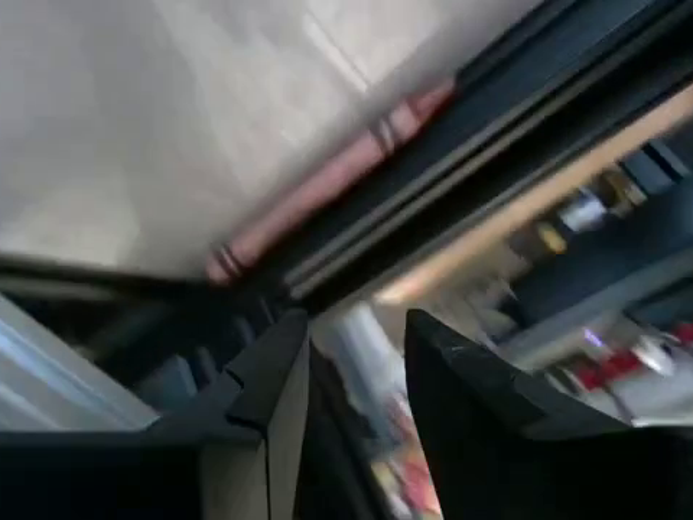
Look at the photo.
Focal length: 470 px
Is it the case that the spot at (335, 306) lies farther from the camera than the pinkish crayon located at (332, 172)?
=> yep
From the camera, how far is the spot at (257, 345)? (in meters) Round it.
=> 0.08m
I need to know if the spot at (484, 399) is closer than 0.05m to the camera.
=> nope
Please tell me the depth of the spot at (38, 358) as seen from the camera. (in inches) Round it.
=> 4in
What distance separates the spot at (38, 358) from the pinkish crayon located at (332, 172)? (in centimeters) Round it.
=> 9cm
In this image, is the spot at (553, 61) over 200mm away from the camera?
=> nope
